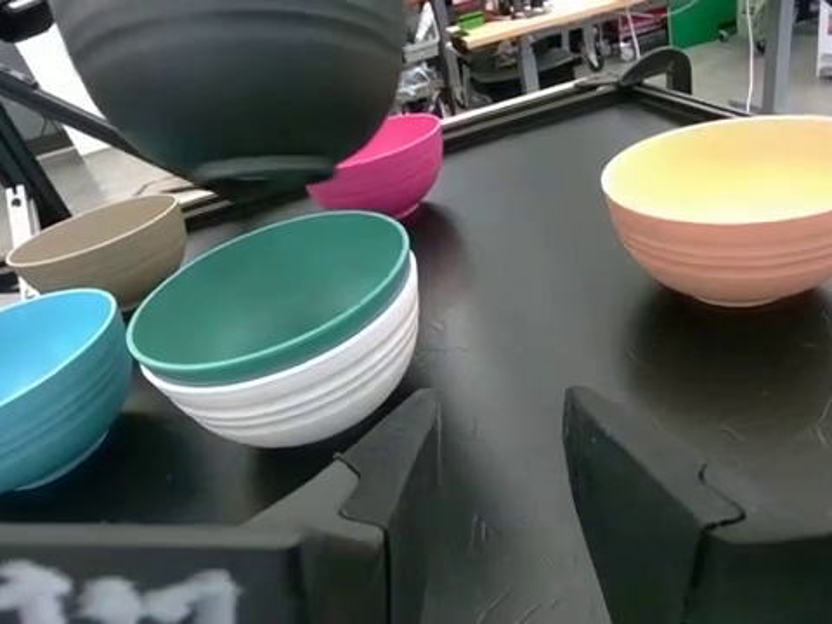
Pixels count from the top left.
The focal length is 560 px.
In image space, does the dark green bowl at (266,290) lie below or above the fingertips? above
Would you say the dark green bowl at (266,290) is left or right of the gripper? left
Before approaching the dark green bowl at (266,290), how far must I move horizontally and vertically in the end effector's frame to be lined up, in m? 0.129m to the left and 0.056m down
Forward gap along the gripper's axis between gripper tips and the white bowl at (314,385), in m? about 0.127m
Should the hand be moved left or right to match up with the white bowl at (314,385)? left
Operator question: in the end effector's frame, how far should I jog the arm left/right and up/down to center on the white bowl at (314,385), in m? 0.071m to the left and 0.062m down
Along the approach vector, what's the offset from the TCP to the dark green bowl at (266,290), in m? about 0.246m
